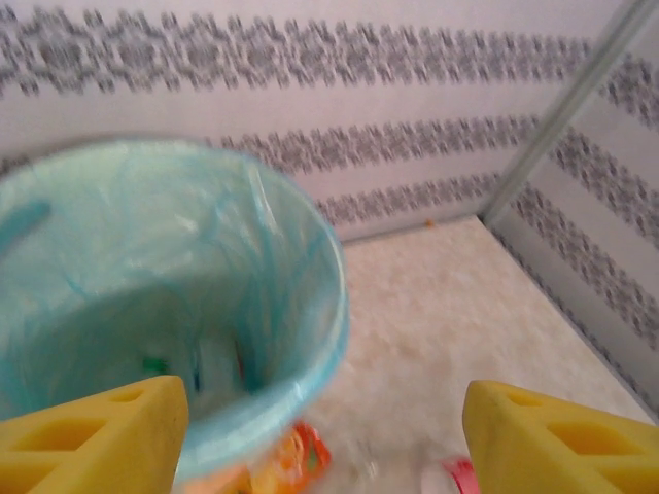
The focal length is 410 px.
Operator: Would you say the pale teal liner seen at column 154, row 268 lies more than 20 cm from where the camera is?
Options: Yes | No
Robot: Yes
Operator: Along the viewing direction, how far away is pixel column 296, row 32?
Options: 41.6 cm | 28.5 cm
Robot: 41.6 cm
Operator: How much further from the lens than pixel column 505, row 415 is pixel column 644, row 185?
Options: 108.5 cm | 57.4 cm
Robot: 57.4 cm
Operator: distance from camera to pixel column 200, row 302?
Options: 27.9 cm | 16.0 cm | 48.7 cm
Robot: 48.7 cm
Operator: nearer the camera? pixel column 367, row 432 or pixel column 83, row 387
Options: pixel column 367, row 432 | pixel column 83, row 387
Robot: pixel column 83, row 387
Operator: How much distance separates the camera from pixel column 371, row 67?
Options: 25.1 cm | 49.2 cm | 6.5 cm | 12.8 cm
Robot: 49.2 cm
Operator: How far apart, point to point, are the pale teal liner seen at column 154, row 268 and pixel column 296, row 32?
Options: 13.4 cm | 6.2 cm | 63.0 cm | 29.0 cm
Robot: 29.0 cm
